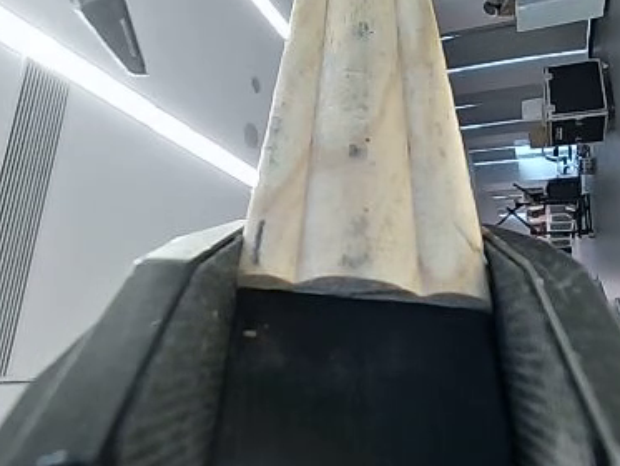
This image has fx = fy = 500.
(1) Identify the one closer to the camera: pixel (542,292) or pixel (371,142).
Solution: Pixel (542,292)
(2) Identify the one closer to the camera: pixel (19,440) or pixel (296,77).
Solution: Pixel (19,440)
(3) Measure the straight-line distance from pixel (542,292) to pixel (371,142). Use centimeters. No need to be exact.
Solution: 4 cm
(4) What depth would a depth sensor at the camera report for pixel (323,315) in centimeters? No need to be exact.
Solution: 8 cm
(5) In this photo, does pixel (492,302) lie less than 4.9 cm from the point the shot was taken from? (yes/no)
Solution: No
